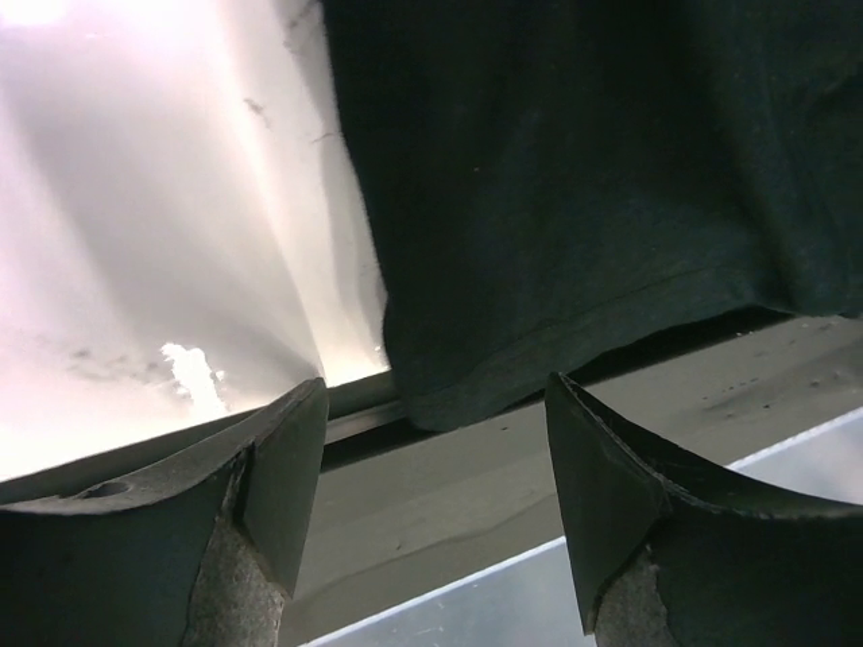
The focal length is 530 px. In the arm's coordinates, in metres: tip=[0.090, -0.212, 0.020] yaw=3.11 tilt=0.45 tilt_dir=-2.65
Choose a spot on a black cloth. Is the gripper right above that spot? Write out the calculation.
Black cloth: at (591, 174)
Spot straight below the gripper: (419, 368)
Error right in the image ≈ 0.051 m
Error up in the image ≈ 0.051 m
Image right, in the arm's axes = (cos(yaw), sin(yaw)) = (cos(3.11), sin(3.11)) = (-1.000, 0.032)
Image up, in the arm's axes = (-sin(yaw), cos(yaw)) = (-0.032, -1.000)
Move = error right × image right + error up × image up = 0.051 × (-1.000, 0.032) + 0.051 × (-0.032, -1.000) = (-0.053, -0.049) m
New position = tip + move = (0.090, -0.212) + (-0.053, -0.049) = (0.037, -0.261) m
Distance to move = √((-0.053)² + (-0.049)²) = 0.072 m
Lined up (within 0.02 m)? 0.072 ≥ 0.02, so no
